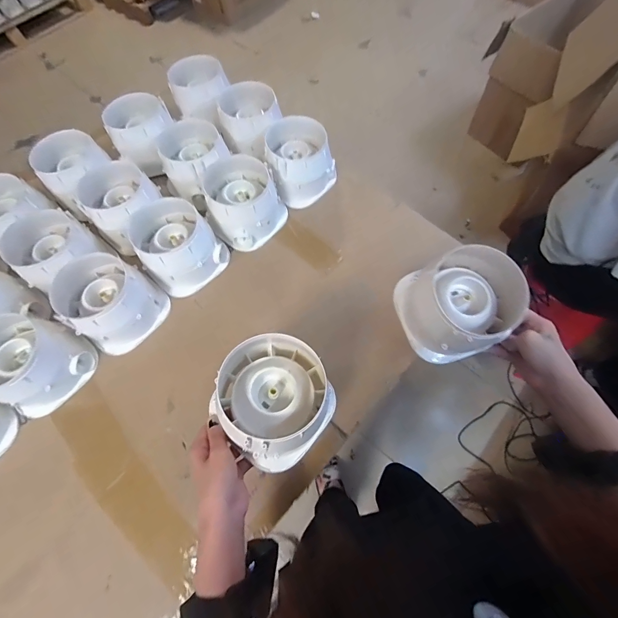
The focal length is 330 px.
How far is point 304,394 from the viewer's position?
0.38 metres

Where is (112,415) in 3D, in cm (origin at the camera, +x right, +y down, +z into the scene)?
(-30.6, 16.8, 52.8)

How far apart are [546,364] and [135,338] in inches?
23.57

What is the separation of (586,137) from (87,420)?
1581mm

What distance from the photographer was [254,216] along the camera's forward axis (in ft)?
1.92

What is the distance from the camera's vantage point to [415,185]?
7.292 feet

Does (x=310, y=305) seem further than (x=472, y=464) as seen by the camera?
No

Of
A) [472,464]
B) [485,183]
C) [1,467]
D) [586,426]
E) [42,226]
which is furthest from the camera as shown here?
[485,183]

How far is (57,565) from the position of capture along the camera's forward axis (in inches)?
17.69

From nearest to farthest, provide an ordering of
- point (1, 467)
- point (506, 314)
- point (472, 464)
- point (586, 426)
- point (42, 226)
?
point (586, 426), point (506, 314), point (1, 467), point (42, 226), point (472, 464)

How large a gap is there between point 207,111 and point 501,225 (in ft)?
4.93

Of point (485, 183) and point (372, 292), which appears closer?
point (372, 292)

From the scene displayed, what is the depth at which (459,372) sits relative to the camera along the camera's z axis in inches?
55.21

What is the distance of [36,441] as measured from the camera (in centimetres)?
51.9

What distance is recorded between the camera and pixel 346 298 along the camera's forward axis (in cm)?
61.3

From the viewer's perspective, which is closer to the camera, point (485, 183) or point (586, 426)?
point (586, 426)

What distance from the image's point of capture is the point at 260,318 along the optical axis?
0.61 metres

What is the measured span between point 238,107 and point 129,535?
30.67 inches

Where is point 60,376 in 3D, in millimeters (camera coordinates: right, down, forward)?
(-372, 102, 511)

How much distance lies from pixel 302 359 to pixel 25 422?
0.46m

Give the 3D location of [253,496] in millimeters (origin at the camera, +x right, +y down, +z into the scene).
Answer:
(-79, 268, 473)

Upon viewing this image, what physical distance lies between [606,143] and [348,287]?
1077mm

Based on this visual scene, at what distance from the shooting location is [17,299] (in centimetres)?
57.1
